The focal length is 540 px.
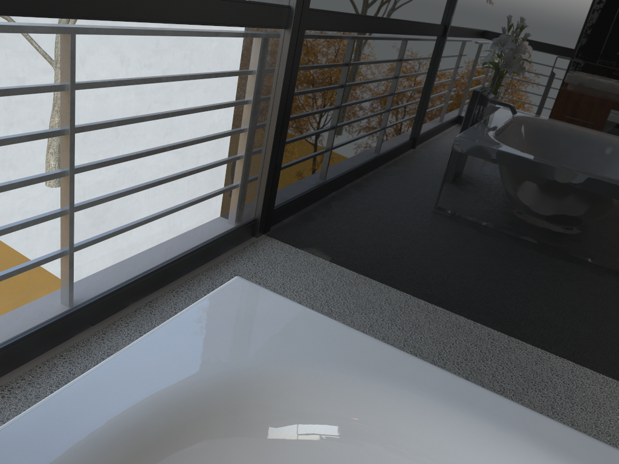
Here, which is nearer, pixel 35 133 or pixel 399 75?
pixel 399 75

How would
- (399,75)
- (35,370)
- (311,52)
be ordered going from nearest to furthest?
(35,370)
(399,75)
(311,52)

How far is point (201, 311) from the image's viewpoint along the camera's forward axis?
1154 millimetres

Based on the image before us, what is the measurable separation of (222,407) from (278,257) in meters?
1.58

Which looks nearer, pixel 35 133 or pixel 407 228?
pixel 407 228

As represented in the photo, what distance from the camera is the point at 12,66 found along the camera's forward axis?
8.65 feet

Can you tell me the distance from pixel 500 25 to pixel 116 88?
83.5 inches

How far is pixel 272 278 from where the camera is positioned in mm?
2331

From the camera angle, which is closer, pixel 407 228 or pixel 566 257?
pixel 566 257

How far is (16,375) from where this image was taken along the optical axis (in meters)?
1.56

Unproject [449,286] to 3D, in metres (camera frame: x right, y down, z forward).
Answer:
(0.61, 0.26, 2.33)

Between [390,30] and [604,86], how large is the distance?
81 cm

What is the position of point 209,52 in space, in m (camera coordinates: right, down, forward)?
(-0.67, -1.16, 3.58)

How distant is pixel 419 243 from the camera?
2.34 m

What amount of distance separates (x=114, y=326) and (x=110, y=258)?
4.72ft

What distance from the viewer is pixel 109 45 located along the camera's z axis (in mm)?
2997

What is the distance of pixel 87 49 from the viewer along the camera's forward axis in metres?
2.88

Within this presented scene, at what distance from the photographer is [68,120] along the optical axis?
431cm

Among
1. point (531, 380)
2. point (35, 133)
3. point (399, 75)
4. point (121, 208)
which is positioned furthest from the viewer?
point (35, 133)

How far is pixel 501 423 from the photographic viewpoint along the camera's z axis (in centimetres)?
101

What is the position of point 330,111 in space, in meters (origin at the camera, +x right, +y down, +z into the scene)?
(0.09, -0.51, 2.35)

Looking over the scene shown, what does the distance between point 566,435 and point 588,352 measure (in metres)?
1.29

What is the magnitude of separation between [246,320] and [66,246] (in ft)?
11.6
